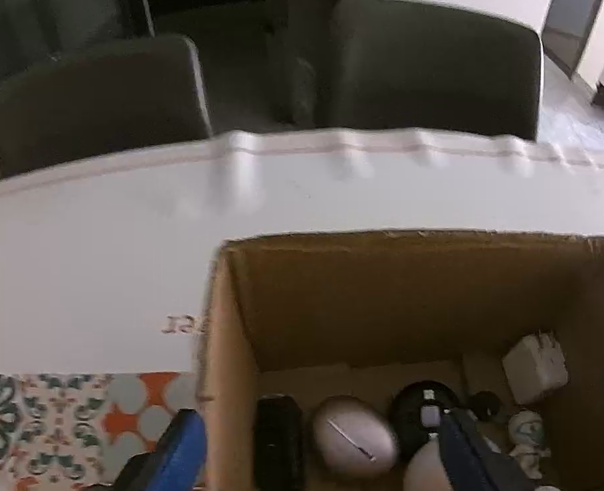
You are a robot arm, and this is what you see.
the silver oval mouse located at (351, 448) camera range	229 millimetres
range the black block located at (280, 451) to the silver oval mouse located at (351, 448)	46 millimetres
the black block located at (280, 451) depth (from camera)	234 millimetres
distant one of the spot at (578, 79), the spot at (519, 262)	the spot at (578, 79)
